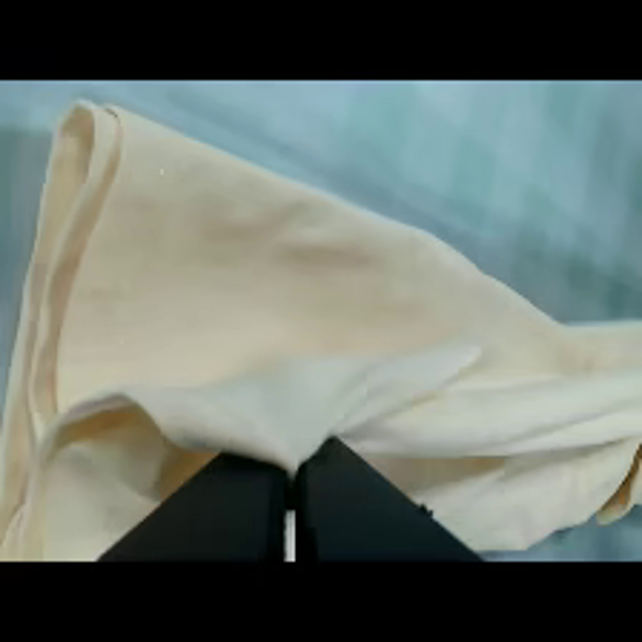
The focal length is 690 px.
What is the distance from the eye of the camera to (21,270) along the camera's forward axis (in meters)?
0.18

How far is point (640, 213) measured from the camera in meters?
0.49

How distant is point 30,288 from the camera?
181 millimetres

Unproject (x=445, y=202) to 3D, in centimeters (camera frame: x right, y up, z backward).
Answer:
(6.7, 6.0, -31.7)

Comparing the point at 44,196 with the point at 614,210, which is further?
the point at 614,210

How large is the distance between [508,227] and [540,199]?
3.7 cm

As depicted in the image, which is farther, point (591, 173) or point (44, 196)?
point (591, 173)

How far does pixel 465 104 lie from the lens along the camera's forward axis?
318 millimetres

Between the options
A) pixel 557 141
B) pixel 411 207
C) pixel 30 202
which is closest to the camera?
pixel 30 202

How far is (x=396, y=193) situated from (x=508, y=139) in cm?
9.5

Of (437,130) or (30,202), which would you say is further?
(437,130)

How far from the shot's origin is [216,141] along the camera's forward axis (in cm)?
22.2

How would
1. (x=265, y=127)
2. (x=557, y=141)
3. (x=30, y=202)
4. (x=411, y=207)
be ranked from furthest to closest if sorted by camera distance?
(x=557, y=141) > (x=411, y=207) > (x=265, y=127) > (x=30, y=202)

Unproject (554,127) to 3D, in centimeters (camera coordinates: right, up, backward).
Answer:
(14.2, 11.4, -38.4)

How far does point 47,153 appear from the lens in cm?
18.3

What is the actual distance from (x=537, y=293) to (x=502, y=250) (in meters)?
0.05

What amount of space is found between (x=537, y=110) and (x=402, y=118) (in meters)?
0.12

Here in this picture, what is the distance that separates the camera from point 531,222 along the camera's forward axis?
0.38m

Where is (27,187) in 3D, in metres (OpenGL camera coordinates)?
(-0.071, 0.038, -0.179)

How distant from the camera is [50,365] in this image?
0.19m

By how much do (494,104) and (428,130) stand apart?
2.28 inches

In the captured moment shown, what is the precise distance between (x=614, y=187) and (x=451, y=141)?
0.671 ft

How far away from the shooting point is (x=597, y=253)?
17.93 inches
